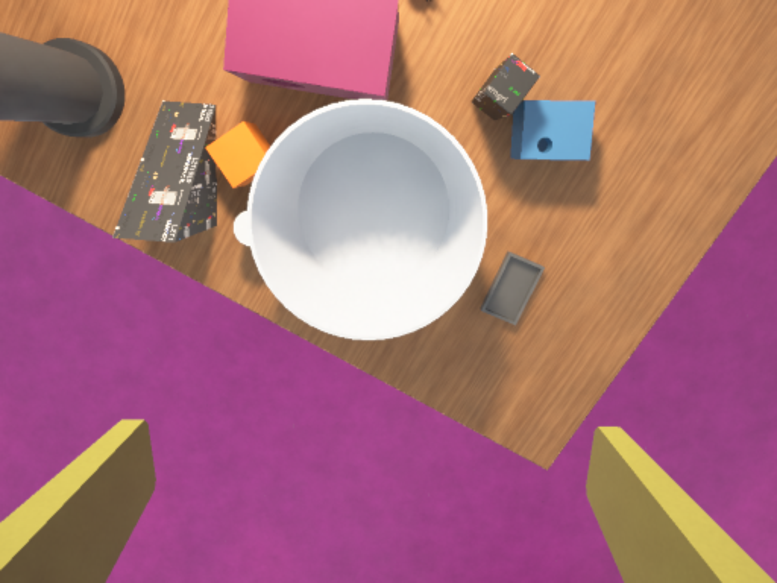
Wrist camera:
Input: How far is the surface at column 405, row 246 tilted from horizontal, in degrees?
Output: ~0 degrees
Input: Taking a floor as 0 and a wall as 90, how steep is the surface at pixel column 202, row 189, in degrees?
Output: ~90 degrees
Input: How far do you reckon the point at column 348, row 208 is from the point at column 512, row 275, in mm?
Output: ~185 millimetres
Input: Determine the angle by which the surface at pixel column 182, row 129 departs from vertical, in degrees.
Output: ~47 degrees
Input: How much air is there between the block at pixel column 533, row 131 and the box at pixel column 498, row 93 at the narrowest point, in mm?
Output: ~6 millimetres
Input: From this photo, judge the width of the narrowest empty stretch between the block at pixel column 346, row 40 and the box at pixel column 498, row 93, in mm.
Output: ~81 millimetres
